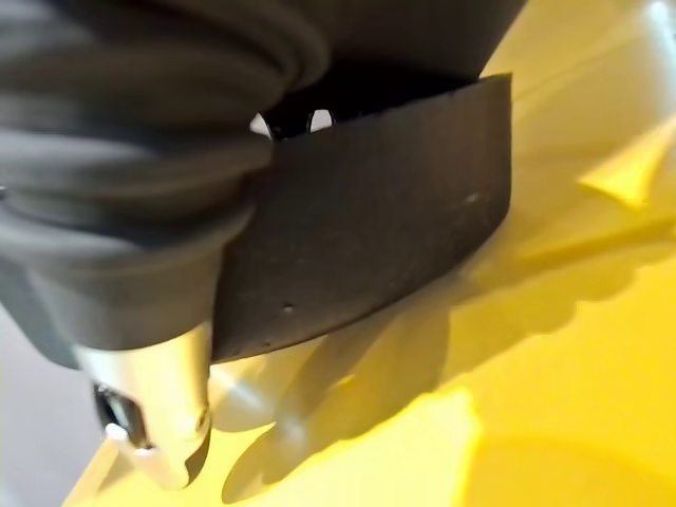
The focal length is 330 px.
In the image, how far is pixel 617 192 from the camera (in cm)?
12.0

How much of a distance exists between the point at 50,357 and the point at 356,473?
87 millimetres

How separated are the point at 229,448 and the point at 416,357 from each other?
0.235 ft

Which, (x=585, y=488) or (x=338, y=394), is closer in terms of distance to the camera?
(x=585, y=488)

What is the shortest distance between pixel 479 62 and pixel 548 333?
79 mm

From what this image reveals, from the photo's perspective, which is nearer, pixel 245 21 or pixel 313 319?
pixel 245 21

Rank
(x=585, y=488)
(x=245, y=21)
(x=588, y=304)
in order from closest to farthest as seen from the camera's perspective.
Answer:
(x=245, y=21) < (x=585, y=488) < (x=588, y=304)

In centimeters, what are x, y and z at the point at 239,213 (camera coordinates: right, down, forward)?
(-1.7, -1.1, 6.7)

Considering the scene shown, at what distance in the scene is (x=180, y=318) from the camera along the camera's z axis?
6.7cm

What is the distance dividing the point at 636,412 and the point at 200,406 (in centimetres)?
10.2

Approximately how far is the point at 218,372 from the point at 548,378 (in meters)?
0.114

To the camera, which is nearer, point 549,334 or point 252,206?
point 252,206

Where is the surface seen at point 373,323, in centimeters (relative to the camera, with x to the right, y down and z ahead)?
(1.8, 1.9, 11.8)

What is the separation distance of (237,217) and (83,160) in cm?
2.6

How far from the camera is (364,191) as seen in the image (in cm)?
8.4

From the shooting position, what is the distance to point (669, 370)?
0.255 ft

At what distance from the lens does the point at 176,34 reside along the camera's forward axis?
1.78 inches

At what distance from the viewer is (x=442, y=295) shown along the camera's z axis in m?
0.112

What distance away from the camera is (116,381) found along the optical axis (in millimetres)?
70

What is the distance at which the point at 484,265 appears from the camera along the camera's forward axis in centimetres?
11.1

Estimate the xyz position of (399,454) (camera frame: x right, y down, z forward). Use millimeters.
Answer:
(23, 55, 100)

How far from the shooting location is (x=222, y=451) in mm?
117

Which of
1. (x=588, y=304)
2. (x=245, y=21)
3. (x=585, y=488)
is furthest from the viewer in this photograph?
(x=588, y=304)
